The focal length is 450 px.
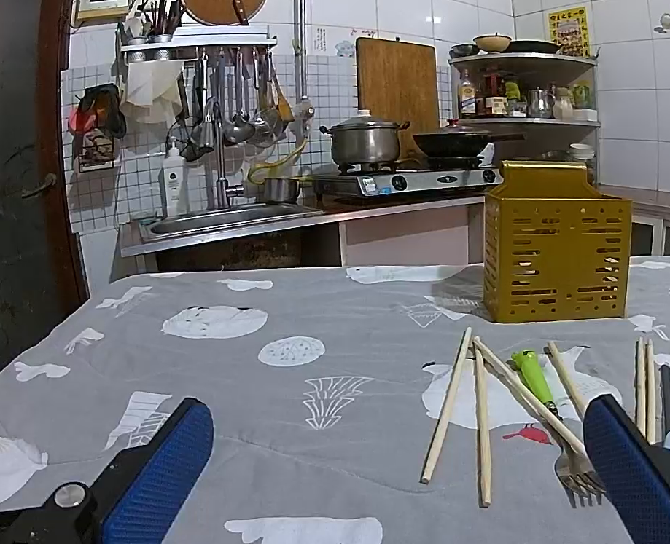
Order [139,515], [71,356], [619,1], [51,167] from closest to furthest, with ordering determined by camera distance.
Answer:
[139,515]
[71,356]
[51,167]
[619,1]

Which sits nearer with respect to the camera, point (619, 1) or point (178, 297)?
point (178, 297)

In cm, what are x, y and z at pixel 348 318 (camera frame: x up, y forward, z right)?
(-5.0, 48.3, 1.4)

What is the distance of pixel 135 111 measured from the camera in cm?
134.4

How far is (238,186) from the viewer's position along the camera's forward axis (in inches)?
62.58

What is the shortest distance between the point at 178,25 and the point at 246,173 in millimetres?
646

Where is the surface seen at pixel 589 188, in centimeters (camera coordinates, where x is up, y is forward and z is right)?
(10.1, 46.5, 29.7)

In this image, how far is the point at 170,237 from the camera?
1106mm

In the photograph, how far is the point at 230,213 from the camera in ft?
4.96

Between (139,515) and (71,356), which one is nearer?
(139,515)

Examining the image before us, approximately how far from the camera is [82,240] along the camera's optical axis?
1481 millimetres

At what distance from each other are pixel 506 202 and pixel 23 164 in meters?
1.64

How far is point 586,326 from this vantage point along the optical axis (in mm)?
405

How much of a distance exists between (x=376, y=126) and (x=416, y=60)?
0.71 meters

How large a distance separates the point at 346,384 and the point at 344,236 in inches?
38.99

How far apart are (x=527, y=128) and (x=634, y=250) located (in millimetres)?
1026

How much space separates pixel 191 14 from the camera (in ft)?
4.77

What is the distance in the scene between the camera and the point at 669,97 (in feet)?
4.93

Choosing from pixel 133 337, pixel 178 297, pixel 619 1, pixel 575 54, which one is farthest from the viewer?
pixel 575 54

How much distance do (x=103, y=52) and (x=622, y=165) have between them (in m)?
2.31

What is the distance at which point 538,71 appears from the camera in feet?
6.39

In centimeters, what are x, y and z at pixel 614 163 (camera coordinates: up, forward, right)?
(54.5, 185.9, 135.0)

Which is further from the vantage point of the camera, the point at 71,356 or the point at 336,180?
the point at 336,180
